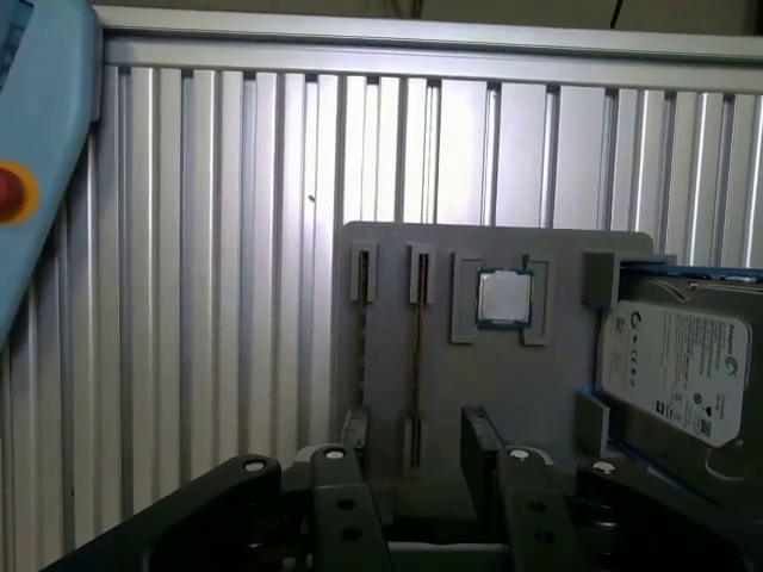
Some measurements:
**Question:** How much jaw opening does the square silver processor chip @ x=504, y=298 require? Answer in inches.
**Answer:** 1.3 in

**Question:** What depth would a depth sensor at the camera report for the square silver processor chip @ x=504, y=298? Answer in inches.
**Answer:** The square silver processor chip @ x=504, y=298 sits about 11.7 in away.

